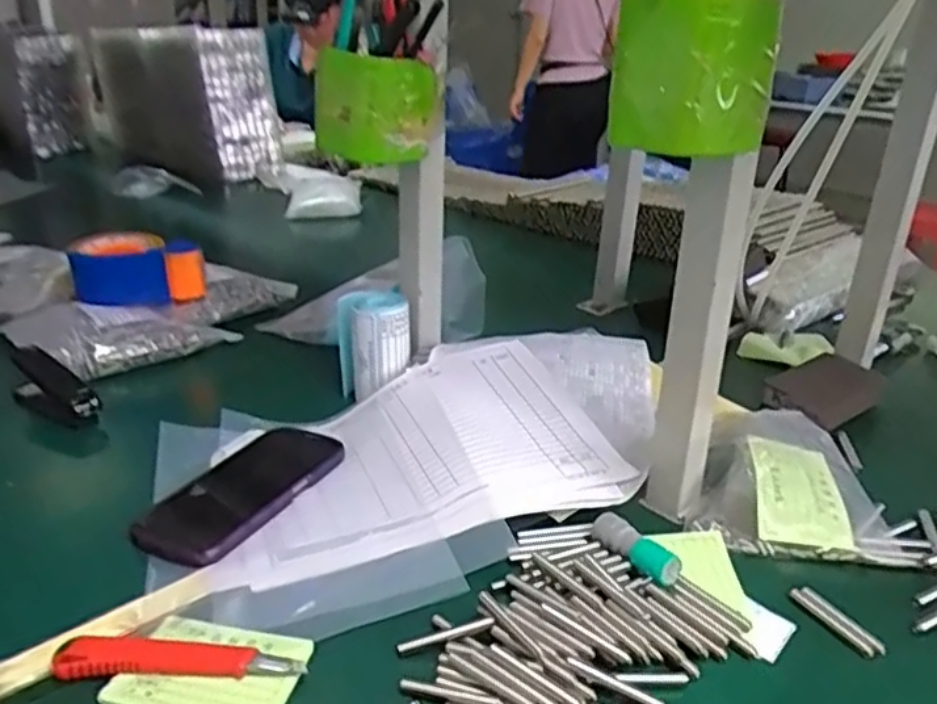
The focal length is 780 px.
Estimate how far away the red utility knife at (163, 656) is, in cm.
44.1
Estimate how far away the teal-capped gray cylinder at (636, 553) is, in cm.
52.6
